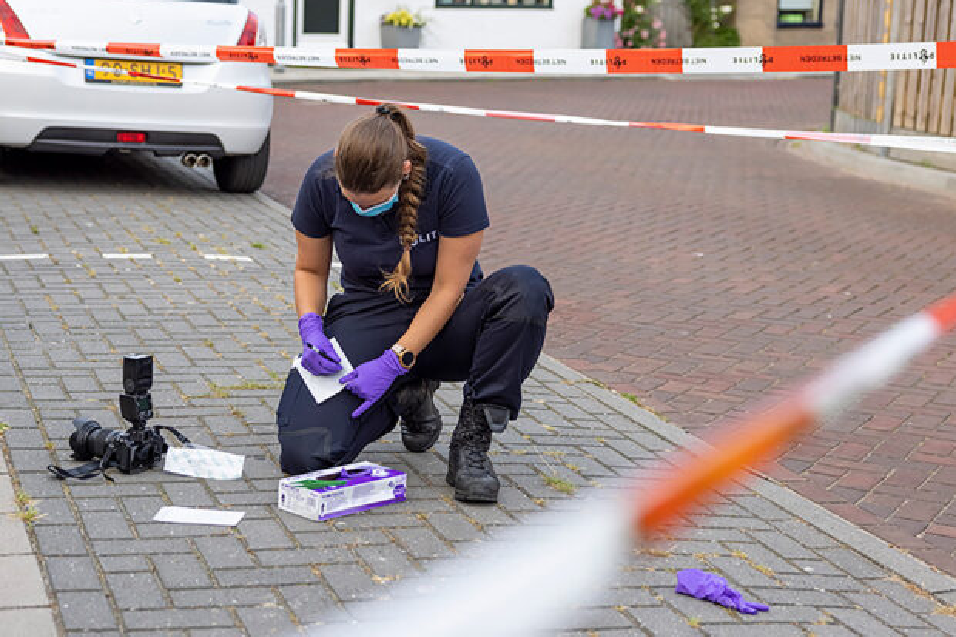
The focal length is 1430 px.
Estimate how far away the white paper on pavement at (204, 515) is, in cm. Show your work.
Edges: (154, 514), (242, 519)
Real size ≈ 24.4 cm
Size in pixels = √((242 − 154)² + (519 − 514)²) = 88 px
Depth = focal length × real size ÷ size in pixels = 1430 × 24.4 ÷ 88 = 396.5 cm
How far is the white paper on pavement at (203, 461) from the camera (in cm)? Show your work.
Edges: (164, 457), (244, 469)
Real size ≈ 24.5 cm
Size in pixels = √((244 − 164)² + (469 − 457)²) = 81 px
Depth = focal length × real size ÷ size in pixels = 1430 × 24.5 ÷ 81 = 432.5 cm
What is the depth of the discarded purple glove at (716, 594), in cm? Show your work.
Edges: (676, 577), (769, 606)
Real size ≈ 24.5 cm
Size in pixels = √((769 − 676)² + (606 − 577)²) = 97 px
Depth = focal length × real size ÷ size in pixels = 1430 × 24.5 ÷ 97 = 361.2 cm
